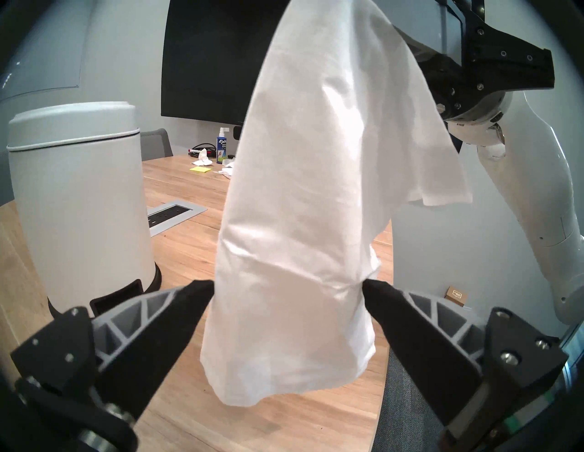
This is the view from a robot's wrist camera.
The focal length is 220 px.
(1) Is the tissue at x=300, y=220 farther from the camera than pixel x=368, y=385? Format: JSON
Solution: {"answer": false}
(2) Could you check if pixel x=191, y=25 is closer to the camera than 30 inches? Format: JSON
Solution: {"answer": false}
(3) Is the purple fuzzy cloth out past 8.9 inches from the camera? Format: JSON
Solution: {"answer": null}
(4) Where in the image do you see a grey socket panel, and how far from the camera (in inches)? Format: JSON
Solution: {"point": [173, 216], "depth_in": 21.9}
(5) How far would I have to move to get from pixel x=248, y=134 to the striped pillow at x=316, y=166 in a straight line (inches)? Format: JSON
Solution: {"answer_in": null}
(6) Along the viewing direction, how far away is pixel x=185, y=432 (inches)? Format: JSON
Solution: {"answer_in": 6.7}
